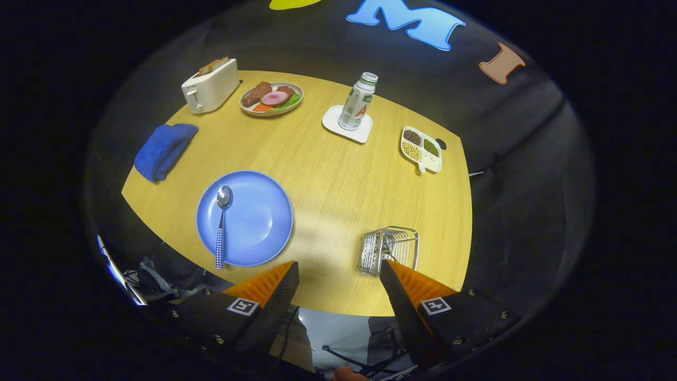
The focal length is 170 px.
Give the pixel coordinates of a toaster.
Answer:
(210, 85)

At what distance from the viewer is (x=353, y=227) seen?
0.35 m

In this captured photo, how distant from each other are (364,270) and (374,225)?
0.364ft

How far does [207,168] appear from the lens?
0.31 metres

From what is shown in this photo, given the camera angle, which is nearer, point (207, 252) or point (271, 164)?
point (207, 252)

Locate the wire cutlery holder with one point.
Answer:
(389, 250)

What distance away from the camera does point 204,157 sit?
31.8cm

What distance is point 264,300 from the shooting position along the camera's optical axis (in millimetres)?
76

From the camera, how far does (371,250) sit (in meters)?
0.31

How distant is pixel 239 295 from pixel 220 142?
0.43m

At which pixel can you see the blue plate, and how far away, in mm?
[259, 222], 299 mm

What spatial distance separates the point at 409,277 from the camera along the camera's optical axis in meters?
0.11

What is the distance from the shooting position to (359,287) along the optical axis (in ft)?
0.98

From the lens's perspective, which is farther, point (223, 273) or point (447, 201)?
point (447, 201)

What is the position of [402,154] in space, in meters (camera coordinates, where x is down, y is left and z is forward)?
(-0.140, -0.172, 0.462)

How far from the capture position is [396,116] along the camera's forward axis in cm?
53.4

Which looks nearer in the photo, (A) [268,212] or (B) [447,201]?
(A) [268,212]

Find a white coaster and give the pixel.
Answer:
[334, 127]

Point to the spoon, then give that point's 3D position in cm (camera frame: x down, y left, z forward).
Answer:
(222,222), at (5.4, 22.6, 26.8)

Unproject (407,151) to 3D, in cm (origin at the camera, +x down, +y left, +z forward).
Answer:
(-15.1, -18.5, 45.2)

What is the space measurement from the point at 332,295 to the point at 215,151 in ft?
1.51

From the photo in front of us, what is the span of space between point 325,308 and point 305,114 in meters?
0.55

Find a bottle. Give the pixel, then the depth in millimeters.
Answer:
(358, 101), 344 millimeters
